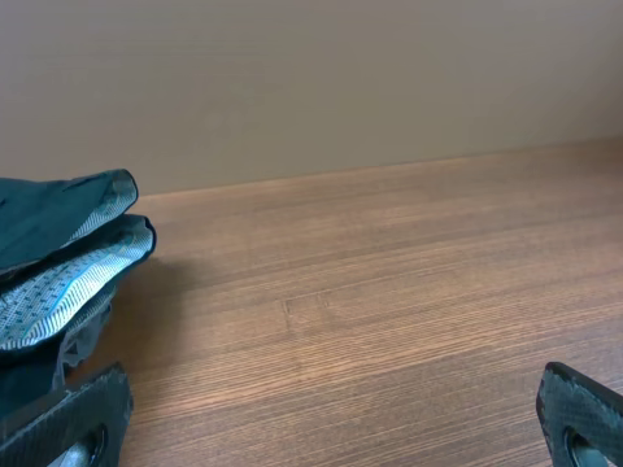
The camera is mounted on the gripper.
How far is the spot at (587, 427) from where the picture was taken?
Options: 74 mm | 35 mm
74 mm
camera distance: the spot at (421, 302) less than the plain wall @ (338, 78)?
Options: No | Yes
Yes
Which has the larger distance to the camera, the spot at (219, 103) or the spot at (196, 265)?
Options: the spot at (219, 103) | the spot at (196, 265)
the spot at (219, 103)
